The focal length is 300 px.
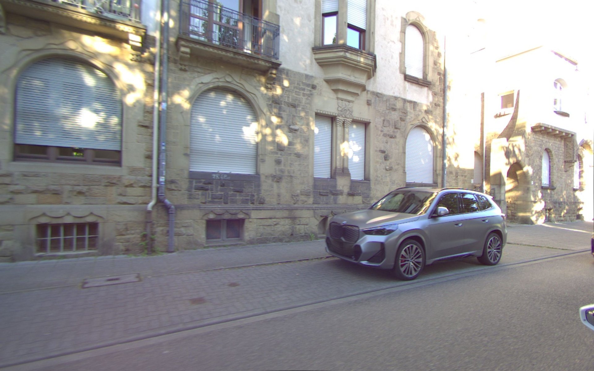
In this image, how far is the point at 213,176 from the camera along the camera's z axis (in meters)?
7.55

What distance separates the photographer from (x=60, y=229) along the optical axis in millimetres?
6130

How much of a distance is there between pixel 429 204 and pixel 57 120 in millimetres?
7598

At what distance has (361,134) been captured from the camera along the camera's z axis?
10.3m

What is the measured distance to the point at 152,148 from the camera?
678 cm

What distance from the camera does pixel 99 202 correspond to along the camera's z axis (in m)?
6.35

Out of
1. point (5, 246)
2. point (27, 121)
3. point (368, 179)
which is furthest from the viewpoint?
point (368, 179)

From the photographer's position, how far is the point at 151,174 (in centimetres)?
677

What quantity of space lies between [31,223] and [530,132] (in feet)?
66.9

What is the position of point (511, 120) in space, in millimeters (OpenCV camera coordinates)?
(11401, -3481, 16356)

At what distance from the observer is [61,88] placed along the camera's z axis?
245 inches

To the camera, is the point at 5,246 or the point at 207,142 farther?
the point at 207,142

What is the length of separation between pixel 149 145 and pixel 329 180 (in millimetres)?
5052

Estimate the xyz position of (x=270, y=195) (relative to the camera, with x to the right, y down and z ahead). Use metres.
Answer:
(-0.80, 0.20, 8.33)

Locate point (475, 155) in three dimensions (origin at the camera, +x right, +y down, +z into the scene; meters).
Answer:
(10.54, -1.87, 18.19)

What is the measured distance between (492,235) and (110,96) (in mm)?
8855

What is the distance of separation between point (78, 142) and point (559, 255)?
1172 centimetres

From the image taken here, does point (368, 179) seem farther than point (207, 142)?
Yes

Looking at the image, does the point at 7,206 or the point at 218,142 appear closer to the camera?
the point at 7,206

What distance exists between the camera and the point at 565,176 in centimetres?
1826

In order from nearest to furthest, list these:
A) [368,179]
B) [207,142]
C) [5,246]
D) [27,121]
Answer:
[5,246], [27,121], [207,142], [368,179]

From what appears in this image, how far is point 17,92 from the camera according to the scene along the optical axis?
5.85 m

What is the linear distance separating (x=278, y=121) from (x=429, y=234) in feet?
15.9
